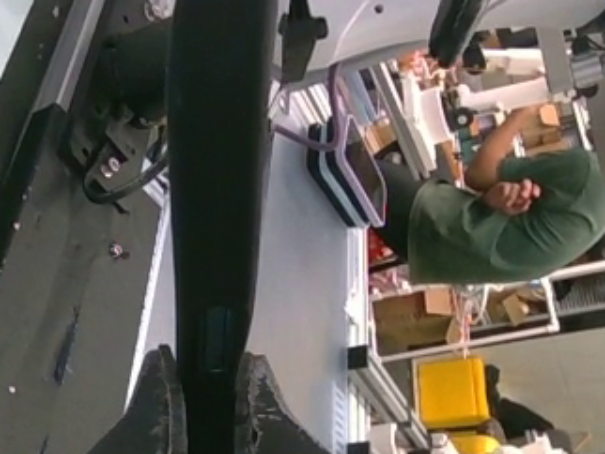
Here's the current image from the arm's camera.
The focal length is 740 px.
3D dist point (459, 363) to point (201, 244) = 167.6 inches
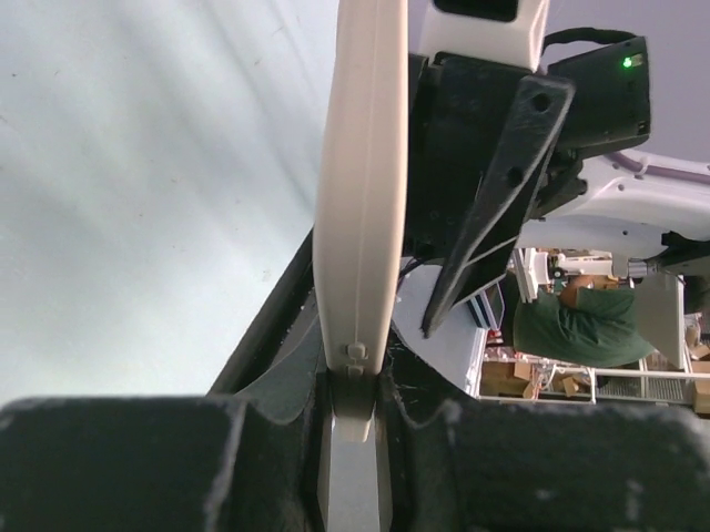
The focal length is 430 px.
3D dist point (95, 241) to point (305, 136) = 10.3 inches
